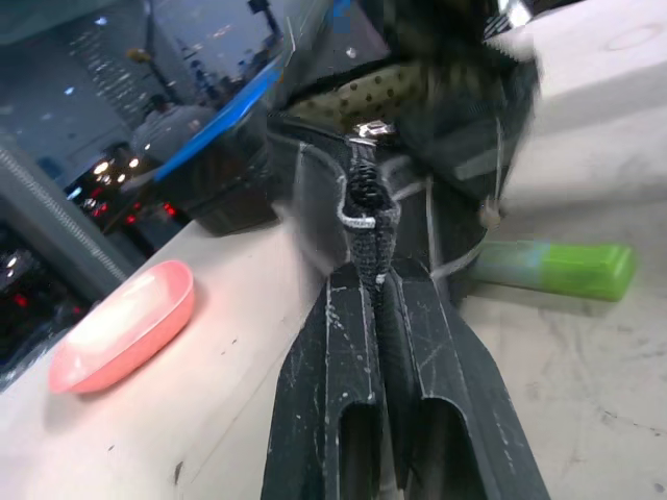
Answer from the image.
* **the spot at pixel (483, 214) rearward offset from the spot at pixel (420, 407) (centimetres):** 8.7
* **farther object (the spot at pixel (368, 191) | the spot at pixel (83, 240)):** spot at pixel (83, 240)
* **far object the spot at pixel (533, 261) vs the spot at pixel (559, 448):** spot at pixel (533, 261)
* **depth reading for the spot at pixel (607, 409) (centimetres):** 15.9
